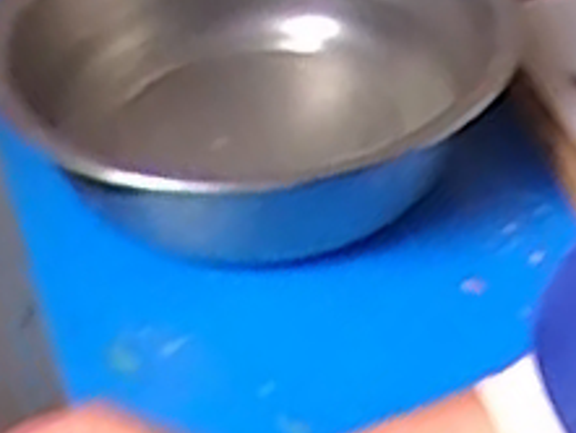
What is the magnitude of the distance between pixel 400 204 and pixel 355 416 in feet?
0.45

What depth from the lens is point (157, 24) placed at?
104.3cm

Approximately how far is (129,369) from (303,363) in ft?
0.34

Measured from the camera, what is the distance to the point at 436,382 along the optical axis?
0.89 metres

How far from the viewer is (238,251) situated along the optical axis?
0.90m

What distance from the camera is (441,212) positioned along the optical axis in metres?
0.93

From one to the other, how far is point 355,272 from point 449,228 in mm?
69

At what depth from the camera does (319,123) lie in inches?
38.84

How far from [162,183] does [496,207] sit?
0.23 meters

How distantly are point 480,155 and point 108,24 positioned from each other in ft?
0.92

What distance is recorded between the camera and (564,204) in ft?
3.09

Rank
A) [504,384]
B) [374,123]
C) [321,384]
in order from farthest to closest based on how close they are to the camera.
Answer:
[374,123] → [321,384] → [504,384]

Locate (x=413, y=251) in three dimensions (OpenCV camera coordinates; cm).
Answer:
(7.8, 2.2, 92.4)

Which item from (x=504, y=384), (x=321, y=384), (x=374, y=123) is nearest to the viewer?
(x=504, y=384)

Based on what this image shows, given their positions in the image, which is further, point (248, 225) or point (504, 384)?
point (248, 225)

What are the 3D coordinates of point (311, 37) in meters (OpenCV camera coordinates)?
(0.016, -0.121, 1.017)

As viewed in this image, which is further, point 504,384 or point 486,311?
point 486,311

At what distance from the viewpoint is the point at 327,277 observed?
0.91 m

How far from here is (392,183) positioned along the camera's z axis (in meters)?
0.91

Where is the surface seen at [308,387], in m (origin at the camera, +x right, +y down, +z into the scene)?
(0.012, 0.101, 0.870)

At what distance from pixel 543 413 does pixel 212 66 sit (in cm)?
56.6

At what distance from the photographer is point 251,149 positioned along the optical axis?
3.183ft
